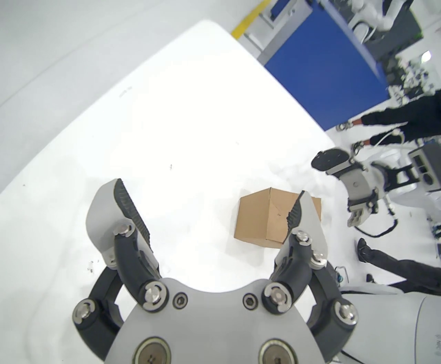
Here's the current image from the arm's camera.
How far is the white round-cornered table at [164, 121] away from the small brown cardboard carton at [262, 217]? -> 23.2 cm
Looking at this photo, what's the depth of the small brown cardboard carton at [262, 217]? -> 25.3 cm
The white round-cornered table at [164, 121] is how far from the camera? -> 29.0 cm
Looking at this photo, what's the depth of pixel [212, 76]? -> 37.0 cm
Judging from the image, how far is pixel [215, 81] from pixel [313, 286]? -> 41.4 cm
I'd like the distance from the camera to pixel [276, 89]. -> 47.5 cm
